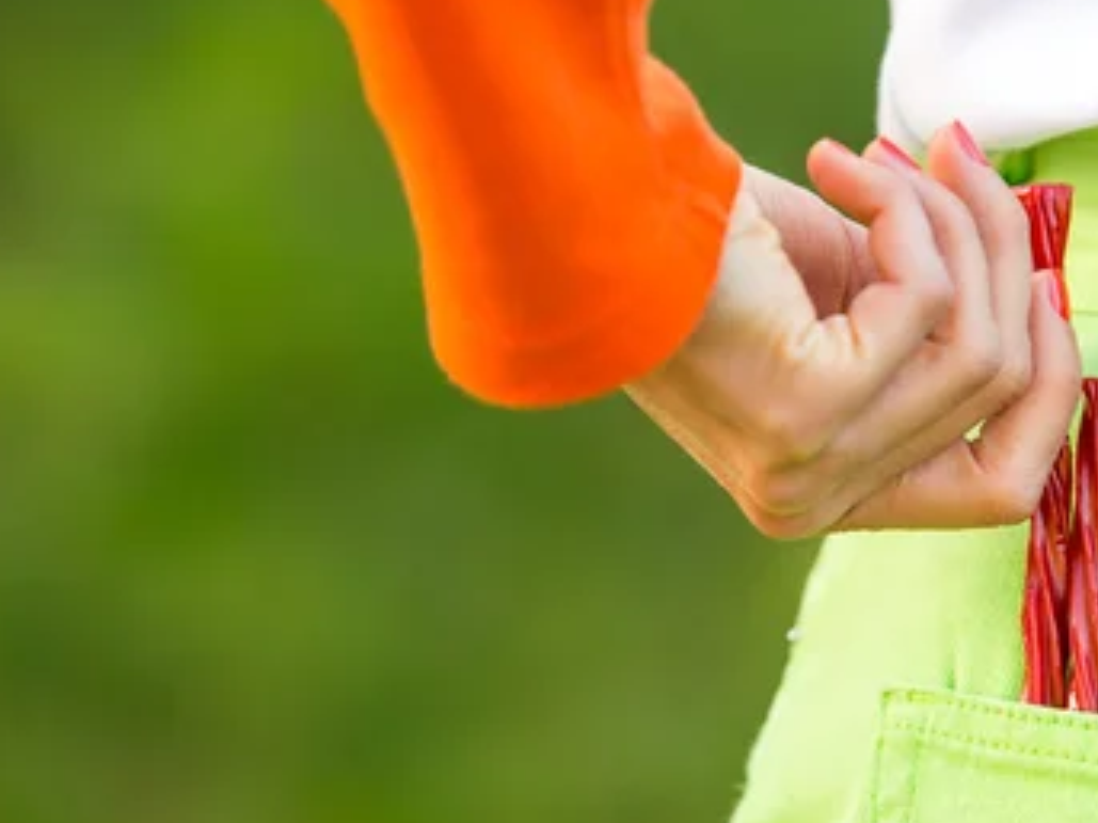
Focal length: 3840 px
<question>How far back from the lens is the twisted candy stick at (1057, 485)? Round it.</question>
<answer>29 in</answer>
